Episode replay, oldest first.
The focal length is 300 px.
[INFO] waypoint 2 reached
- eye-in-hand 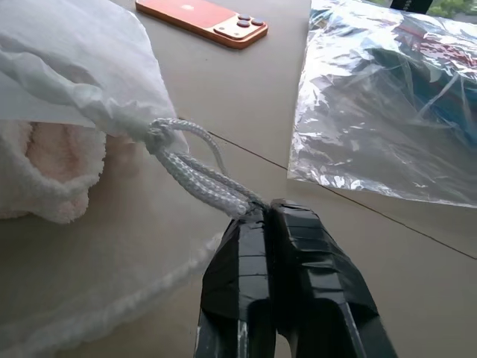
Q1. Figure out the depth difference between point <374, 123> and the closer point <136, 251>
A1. About 98mm.

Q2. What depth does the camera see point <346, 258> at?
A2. Roughly 67mm.

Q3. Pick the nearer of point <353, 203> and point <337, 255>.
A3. Point <337, 255> is closest.

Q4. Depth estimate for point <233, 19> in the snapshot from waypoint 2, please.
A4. Estimated at 373mm.

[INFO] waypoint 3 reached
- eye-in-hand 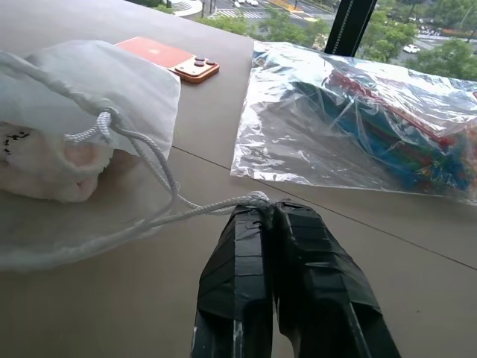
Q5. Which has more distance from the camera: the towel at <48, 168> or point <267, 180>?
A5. Point <267, 180> is farther.

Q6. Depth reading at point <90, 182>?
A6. I'd say 191mm.

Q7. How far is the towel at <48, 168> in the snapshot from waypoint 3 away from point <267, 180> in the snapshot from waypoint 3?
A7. approx 153mm

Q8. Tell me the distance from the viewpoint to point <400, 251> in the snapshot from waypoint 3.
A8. That's 200mm.

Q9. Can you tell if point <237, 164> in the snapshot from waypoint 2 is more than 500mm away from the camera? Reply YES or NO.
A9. NO.

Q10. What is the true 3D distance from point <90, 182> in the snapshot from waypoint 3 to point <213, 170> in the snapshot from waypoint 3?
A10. Approximately 91mm.

